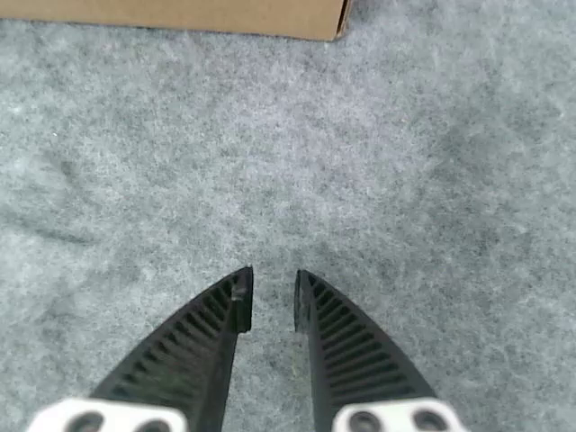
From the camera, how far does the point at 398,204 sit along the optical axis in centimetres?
15.4

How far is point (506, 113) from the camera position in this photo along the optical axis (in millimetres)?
162

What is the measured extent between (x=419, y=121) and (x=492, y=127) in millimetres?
29

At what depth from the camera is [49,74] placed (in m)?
0.161

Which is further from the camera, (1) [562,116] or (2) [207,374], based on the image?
(1) [562,116]

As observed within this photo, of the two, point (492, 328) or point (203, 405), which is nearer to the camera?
point (203, 405)

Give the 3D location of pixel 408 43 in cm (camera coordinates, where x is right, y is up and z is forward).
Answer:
(4.6, 7.1, 16.7)

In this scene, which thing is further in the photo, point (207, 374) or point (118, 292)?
point (118, 292)

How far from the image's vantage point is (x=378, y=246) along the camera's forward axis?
15.1 cm

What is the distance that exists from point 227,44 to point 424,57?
80 mm

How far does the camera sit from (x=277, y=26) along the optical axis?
16.0 cm

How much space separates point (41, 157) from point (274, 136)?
0.089m

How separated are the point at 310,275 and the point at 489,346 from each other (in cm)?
7.2

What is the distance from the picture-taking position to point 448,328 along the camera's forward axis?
0.147 metres

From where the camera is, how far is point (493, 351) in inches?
5.74

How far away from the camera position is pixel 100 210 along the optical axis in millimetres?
151

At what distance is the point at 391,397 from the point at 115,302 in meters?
0.104

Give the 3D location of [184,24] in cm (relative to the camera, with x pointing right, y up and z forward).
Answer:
(-4.5, 7.6, 16.2)

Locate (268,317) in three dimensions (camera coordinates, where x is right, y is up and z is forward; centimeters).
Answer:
(-1.0, -3.6, 14.5)

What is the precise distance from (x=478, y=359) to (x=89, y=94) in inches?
6.96

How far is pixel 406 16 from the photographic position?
0.554 feet
